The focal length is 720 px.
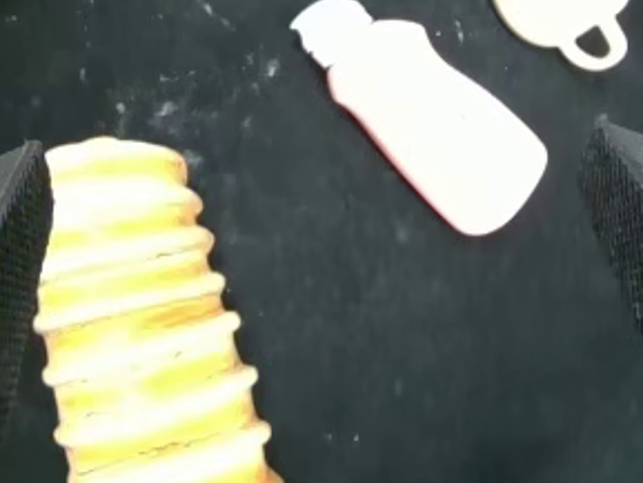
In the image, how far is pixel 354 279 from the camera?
29.1 cm

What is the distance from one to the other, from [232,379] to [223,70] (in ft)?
0.416

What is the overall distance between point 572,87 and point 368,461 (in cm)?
20.8

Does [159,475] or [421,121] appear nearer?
[159,475]

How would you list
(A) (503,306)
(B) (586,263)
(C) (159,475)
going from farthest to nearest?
(B) (586,263) > (A) (503,306) > (C) (159,475)

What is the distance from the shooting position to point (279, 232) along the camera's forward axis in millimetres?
281

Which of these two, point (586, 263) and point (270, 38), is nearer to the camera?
point (270, 38)

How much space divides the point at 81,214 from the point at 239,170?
0.078 metres

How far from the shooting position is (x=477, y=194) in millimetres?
291

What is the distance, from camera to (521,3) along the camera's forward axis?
340mm

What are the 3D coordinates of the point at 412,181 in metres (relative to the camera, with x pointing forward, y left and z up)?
(0.296, -0.036, 0.025)

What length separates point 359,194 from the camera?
300 mm

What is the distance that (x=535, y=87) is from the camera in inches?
13.83

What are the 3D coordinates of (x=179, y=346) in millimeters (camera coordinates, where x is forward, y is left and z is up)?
(219, 44, -31)

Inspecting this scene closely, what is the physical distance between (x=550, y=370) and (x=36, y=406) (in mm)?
209

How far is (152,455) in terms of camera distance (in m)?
0.212

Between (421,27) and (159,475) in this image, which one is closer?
(159,475)

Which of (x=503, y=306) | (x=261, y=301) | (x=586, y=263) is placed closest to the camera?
(x=261, y=301)

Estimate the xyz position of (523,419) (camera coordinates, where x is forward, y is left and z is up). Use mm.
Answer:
(310, -82, -72)

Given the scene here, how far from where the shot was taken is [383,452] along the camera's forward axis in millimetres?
282

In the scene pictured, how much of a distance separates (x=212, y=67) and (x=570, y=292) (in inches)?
7.35

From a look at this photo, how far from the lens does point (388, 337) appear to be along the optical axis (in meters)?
0.292

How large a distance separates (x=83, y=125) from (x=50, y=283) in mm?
71
